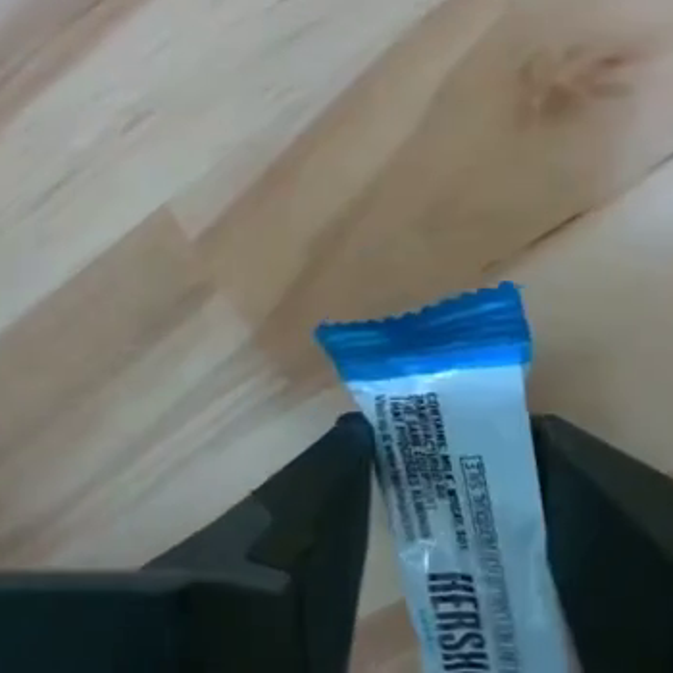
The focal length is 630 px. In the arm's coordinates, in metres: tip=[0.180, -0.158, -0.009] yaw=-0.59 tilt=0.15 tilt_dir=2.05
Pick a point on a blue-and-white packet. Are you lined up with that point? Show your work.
Blue-and-white packet: at (452, 470)
Where the gripper would land: (453, 441)
Error right in the picture: about 0.001 m
Error up in the picture: about 0.002 m
Picture right, in the arm's axes = (cos(yaw), sin(yaw)) = (cos(-0.59), sin(-0.59)) = (0.831, -0.556)
Picture up, in the arm's axes = (-sin(yaw), cos(yaw)) = (0.556, 0.831)
Move = error right * picture right + error up * picture up = 0.001 * (0.831, -0.556) + 0.002 * (0.556, 0.831) = (0.002, 0.001) m
Goal = tip + move = (0.180, -0.158) + (0.002, 0.001) = (0.182, -0.157) m
Length of the move = sqrt(0.002^2 + 0.001^2) = 0.002 m
Lined up (within 0.02 m)? 0.002 < 0.02, so yes
